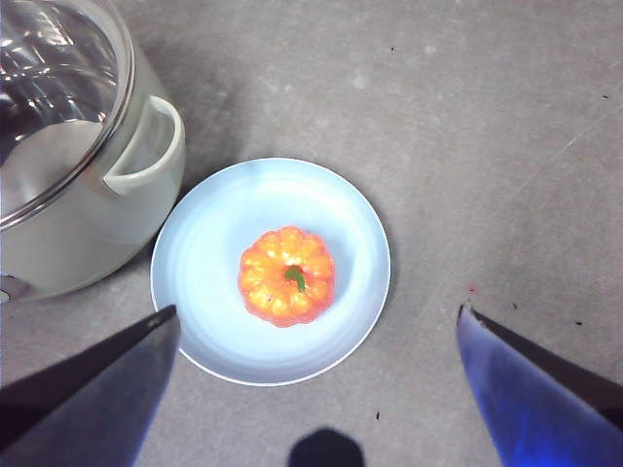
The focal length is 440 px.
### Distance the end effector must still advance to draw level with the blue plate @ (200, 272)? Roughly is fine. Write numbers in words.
Twenty-three centimetres.

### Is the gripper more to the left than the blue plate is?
No.

